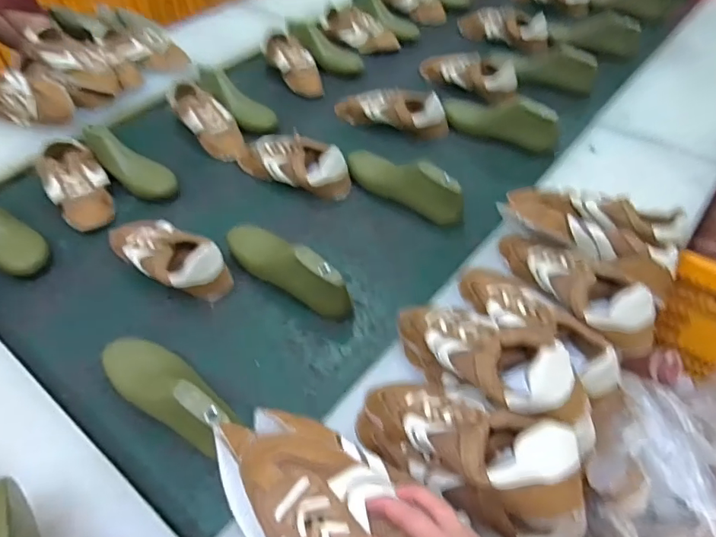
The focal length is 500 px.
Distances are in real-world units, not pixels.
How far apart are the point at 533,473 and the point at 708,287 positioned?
2.311ft

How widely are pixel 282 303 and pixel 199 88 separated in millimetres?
606

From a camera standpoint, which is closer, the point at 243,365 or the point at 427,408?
the point at 427,408

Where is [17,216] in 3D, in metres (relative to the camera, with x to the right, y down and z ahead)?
(-0.629, -0.096, 0.925)

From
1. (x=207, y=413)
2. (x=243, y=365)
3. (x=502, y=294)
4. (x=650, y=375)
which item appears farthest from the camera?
(x=650, y=375)

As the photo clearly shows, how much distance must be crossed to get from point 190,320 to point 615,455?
2.166 feet

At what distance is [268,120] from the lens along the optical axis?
109.9 cm

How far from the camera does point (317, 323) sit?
762 millimetres

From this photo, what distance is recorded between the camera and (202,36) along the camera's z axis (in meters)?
1.343

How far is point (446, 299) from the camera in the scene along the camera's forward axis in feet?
2.391

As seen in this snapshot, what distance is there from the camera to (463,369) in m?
0.531

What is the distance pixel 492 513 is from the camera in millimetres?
474

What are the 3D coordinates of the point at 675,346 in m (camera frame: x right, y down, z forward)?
(0.653, 0.161, 1.033)

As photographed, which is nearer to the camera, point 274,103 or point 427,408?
point 427,408

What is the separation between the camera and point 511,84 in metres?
1.121

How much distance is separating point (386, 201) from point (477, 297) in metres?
0.334

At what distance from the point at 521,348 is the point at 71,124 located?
3.253 feet

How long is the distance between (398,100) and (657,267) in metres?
0.622

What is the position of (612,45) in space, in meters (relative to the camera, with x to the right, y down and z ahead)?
(0.672, -0.591, 1.335)

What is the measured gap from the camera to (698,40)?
1.142m

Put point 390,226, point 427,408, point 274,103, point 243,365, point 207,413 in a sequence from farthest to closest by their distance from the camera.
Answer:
point 274,103 → point 390,226 → point 243,365 → point 207,413 → point 427,408

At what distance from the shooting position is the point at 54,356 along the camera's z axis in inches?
28.23

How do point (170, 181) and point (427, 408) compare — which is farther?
point (170, 181)
